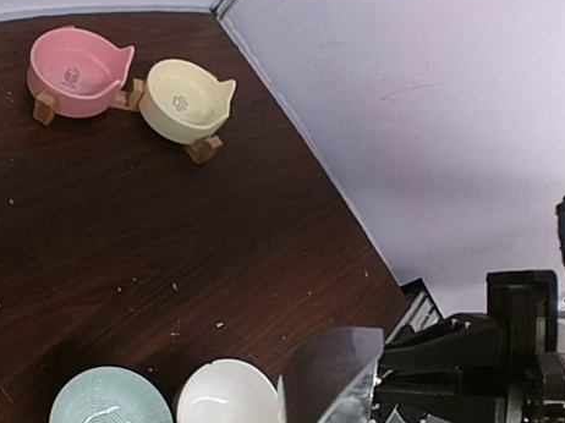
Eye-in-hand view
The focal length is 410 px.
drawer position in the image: no drawer in view
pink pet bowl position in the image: (78, 70)
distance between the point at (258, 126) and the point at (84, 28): 32.9 cm
